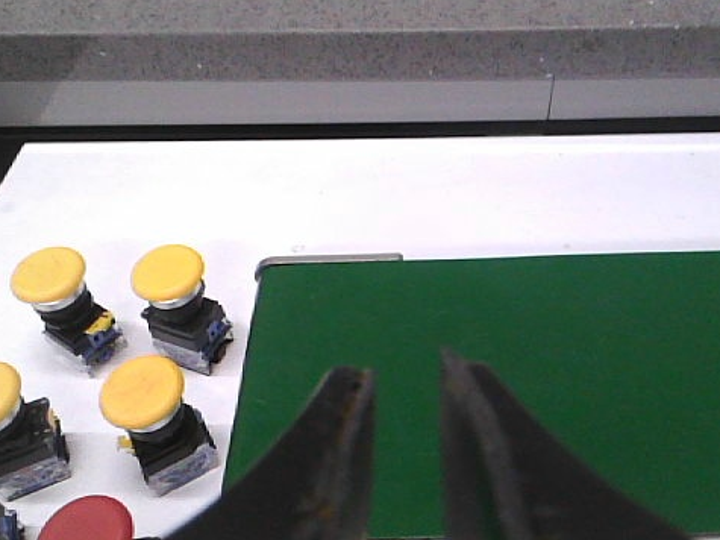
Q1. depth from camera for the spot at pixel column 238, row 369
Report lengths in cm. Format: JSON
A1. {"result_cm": 44.8}

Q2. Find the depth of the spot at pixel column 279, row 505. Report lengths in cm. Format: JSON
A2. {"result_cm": 7.4}

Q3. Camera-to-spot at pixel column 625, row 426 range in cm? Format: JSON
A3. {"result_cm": 32.7}

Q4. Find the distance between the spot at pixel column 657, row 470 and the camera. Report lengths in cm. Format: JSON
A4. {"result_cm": 31.3}

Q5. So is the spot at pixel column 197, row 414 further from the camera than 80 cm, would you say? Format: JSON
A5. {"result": false}

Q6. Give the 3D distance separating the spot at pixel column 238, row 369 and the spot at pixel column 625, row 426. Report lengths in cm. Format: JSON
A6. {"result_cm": 22.5}

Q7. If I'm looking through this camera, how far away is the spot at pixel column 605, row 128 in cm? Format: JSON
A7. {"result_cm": 56.9}

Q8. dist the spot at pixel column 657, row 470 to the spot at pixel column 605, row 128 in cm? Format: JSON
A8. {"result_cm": 32.9}

